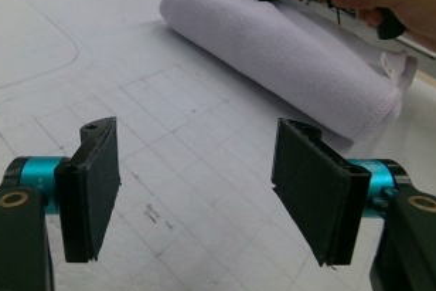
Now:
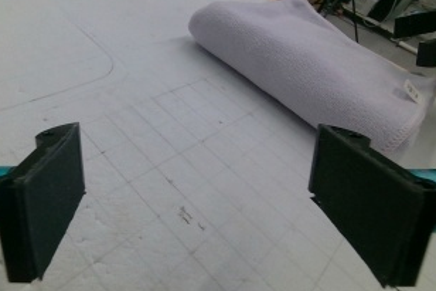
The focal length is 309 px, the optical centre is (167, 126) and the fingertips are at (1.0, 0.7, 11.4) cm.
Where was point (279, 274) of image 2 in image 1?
[254, 273]
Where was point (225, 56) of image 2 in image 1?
[199, 39]
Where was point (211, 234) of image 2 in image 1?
[180, 233]
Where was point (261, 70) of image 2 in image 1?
[236, 49]
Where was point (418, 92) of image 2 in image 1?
[391, 67]
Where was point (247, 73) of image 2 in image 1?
[222, 56]
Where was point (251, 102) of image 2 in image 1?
[227, 89]
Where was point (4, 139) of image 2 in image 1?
out of view
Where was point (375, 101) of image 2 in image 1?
[356, 73]
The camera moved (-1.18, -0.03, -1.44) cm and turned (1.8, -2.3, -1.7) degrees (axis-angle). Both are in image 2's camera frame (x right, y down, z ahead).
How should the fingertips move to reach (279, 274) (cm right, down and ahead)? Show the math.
In image 1: (254, 273)
Lens distortion: small
With the camera's turn undone = (254, 273) rotated by (-1.8, 2.3, 1.7) degrees = (264, 290)
Shift in y = 290 - 274 = 16 px
Pixels from centre = 290 - 126 = 164 px
Depth = (focal length * move down - pixels from centre * move ahead) / shift = (309 * (-0.03) - 164 * (-1.44)) / 16 = (-9.27 - (-236.16)) / 16 = 226.89 / 16 = 14.2 cm
Right of the camera = (x - centre x) * depth / focal length = (279 - 167) * 14.2 / 309 = 5.1 cm
Down from the camera = (y - centre y) * depth / focal length = (274 - 126) * 14.2 / 309 = 6.8 cm
Offset = (right, down, depth) - fingertips = (5.1, 6.8, 14.2) - (1.0, 0.7, 11.4) = (4.1, 6.1, 2.8) cm
If I closed now, would that point be between the fingertips? no
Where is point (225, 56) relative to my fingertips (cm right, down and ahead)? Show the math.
In image 1: (199, 39)
Lens distortion: small, but the parallax is too slight for a reliable depth
Depth by eye ~ 26.7 cm
Right of the camera = (x - centre x) * depth / focal length = (225 - 167) * 26.7 / 309 = 5.0 cm
Down from the camera = (y - centre y) * depth / focal length = (56 - 126) * 26.7 / 309 = -6.0 cm
Offset = (right, down, depth) - fingertips = (5.0, -6.0, 26.7) - (1.0, 0.7, 11.4) = (4.0, -6.7, 15.3) cm
If I closed now, would that point be between the fingertips? no
